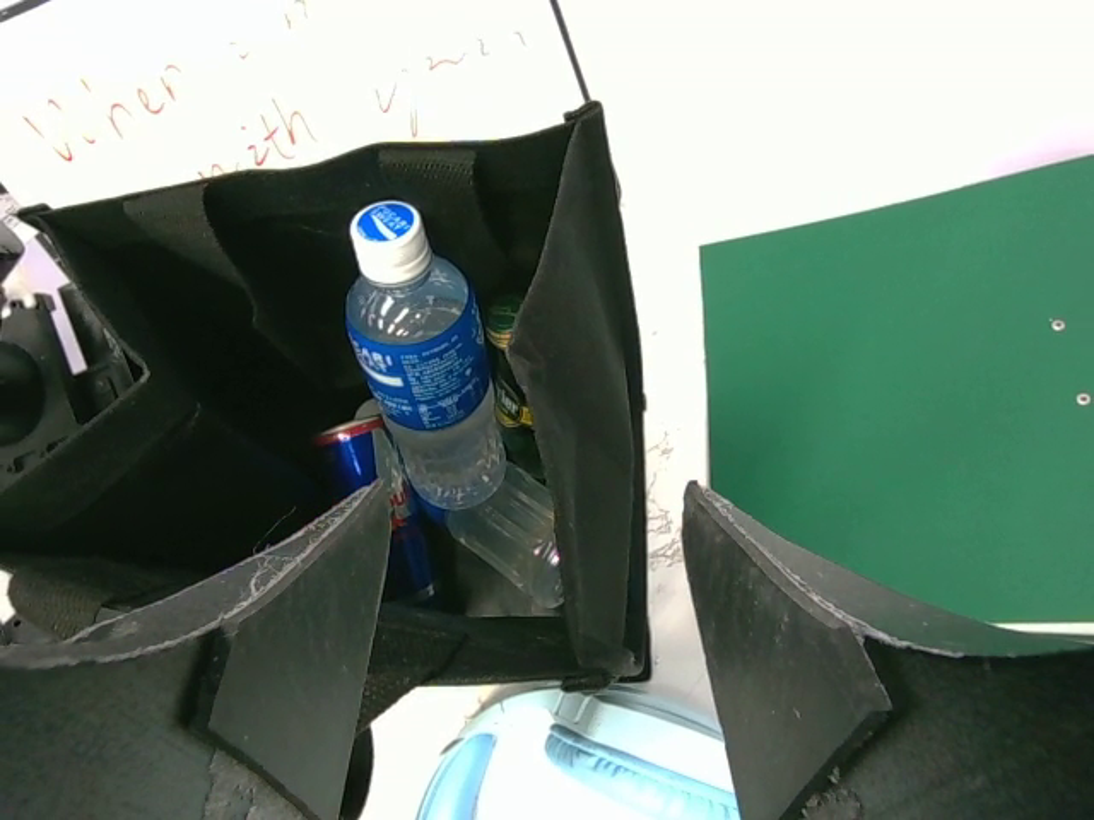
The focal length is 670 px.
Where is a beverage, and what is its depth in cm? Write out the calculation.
Pixel: (412, 311)
Endpoints: (366, 374), (482, 335)
Size in the image = √((482 − 366)² + (374 − 335)²) = 122 px
Physical size ≈ 6.0 cm
Depth = focal length × physical size / size in the image = 670 × 6.0 / 122 = 33.0 cm
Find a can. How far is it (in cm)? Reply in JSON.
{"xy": [359, 451], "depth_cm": 42.8}
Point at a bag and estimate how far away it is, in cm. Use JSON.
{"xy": [180, 494], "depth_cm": 29.7}
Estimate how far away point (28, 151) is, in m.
0.455
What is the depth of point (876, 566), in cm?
40.5
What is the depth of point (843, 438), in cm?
44.7
